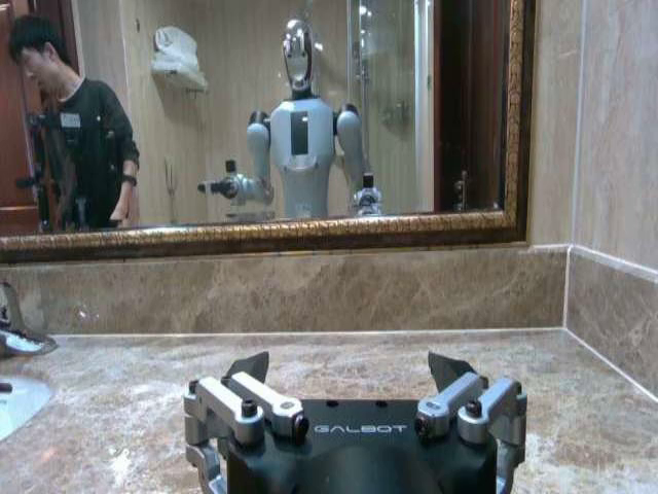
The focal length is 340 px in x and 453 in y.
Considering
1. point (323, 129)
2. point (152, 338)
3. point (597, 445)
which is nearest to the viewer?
point (597, 445)

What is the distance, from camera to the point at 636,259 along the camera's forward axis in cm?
48.1

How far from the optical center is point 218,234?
2.267 feet

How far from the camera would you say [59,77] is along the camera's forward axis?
1.454m

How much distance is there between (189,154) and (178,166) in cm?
18.4

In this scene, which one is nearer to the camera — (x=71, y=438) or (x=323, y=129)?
(x=71, y=438)

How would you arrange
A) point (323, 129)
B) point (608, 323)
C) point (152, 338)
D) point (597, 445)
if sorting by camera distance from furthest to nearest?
point (323, 129)
point (152, 338)
point (608, 323)
point (597, 445)

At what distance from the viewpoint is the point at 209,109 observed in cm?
272.6

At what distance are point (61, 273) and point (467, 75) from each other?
153.9cm

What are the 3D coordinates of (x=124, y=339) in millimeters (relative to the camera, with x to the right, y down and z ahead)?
(-447, 138, 719)

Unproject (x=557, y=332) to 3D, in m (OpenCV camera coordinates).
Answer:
(0.414, 0.109, 0.611)

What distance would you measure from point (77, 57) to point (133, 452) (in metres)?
2.225

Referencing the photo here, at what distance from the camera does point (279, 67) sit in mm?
2546

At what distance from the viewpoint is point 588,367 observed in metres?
0.509

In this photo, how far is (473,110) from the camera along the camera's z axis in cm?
140.7

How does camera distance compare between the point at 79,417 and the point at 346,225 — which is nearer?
the point at 79,417

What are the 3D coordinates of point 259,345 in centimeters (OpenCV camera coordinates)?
(-14.4, 13.6, 66.4)

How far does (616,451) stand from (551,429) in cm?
6.0

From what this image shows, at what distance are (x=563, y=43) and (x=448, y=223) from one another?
1.062 feet

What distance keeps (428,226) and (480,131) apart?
2.844ft

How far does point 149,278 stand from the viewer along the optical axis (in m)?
0.727

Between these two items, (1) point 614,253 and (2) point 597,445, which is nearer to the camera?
(2) point 597,445

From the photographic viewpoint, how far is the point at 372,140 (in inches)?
109.59
